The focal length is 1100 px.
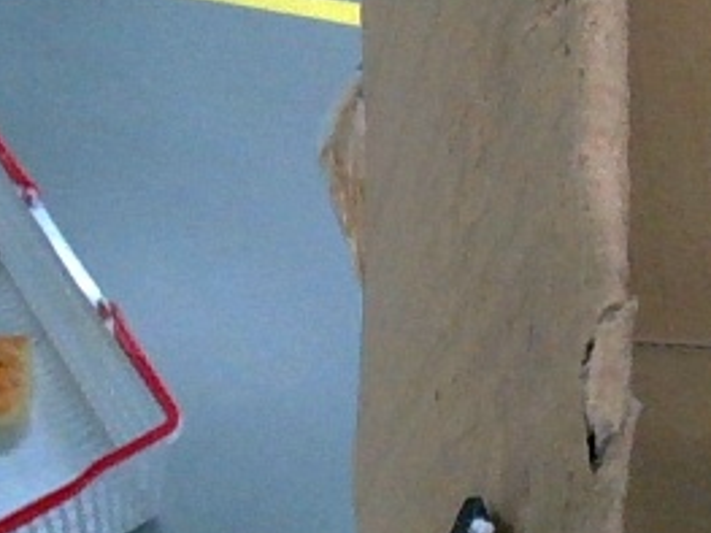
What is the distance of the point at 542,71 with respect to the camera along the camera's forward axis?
0.085m

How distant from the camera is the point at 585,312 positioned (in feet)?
0.238

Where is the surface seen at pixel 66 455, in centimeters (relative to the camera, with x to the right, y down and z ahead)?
(-31.9, 21.1, 122.6)

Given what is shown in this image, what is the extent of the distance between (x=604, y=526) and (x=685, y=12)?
0.945ft

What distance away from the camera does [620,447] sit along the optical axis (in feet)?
0.222

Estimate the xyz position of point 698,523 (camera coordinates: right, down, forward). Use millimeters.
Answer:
(85, 64, 264)

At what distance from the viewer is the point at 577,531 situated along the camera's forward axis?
0.238 feet

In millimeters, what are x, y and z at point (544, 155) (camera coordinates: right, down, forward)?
(14, -8, 83)

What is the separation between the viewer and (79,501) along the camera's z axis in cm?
107.4

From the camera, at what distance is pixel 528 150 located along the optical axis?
0.087 meters

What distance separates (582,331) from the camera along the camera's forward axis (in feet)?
0.238

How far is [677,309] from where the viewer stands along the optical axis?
28.7 centimetres

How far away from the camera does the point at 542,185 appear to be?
0.272 ft

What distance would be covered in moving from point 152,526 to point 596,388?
122.8 cm
